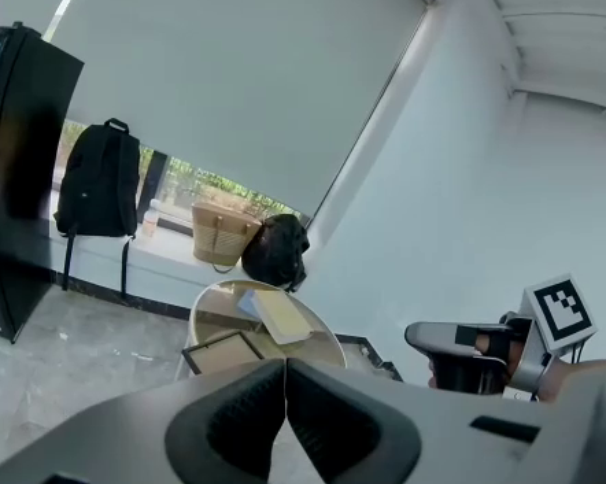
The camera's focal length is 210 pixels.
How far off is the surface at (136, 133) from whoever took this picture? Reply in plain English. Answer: The camera is 0.760 m from the surface at (136, 133).
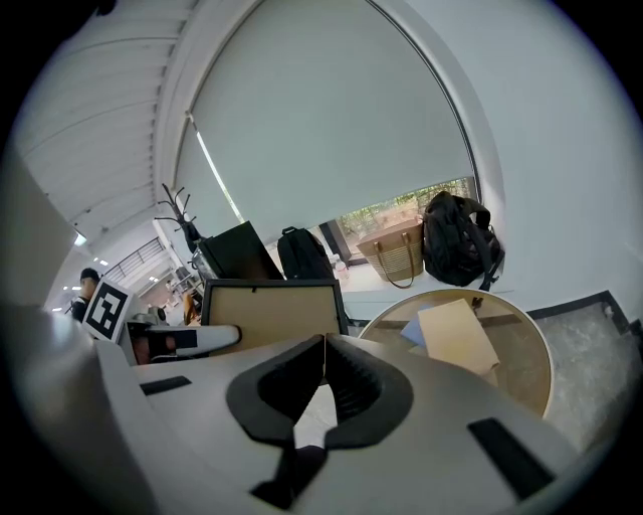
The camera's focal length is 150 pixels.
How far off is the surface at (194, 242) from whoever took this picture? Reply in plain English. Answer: The camera is 1.044 m from the surface at (194, 242).
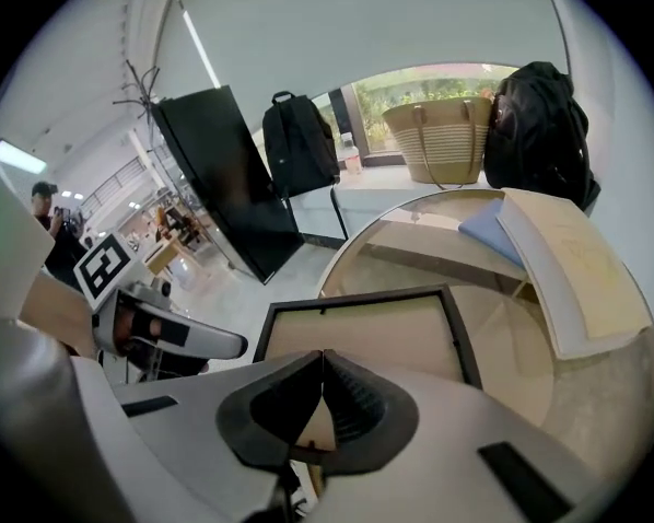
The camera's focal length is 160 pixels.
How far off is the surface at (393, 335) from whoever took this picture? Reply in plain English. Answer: The camera is 0.137 m from the surface at (393, 335).
